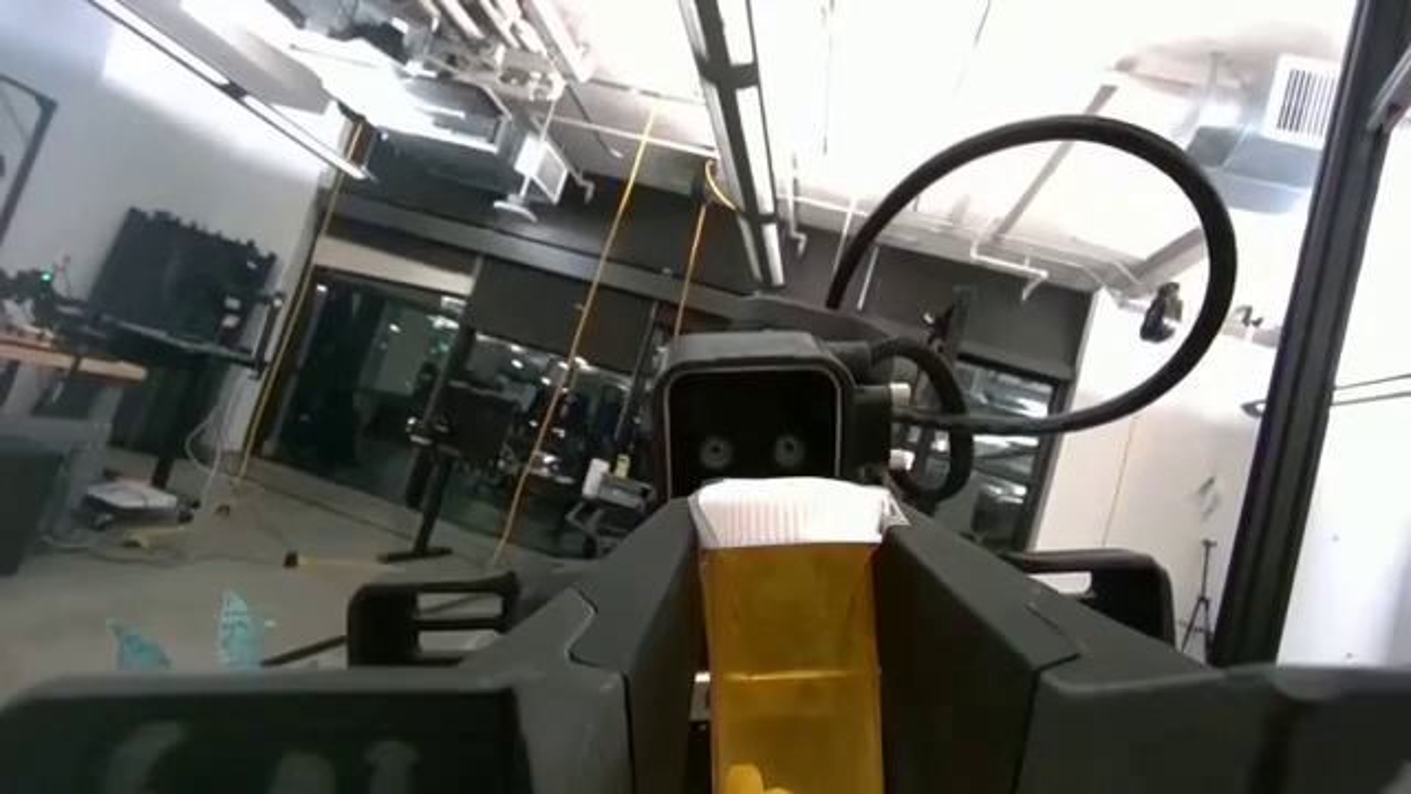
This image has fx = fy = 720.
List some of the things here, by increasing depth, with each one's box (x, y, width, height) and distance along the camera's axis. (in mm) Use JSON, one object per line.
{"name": "fluorescent ceiling light", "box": [736, 86, 40, 130], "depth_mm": 2859}
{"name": "wooden desk", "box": [0, 333, 148, 49], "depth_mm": 2888}

